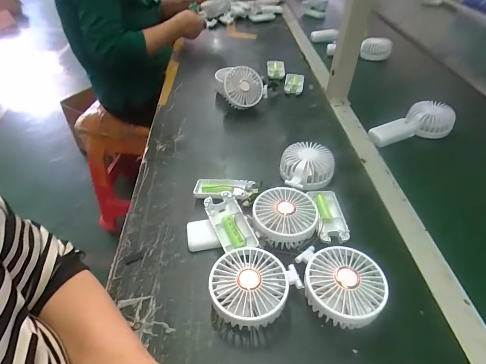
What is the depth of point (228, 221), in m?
0.402
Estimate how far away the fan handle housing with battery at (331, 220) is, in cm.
45.3
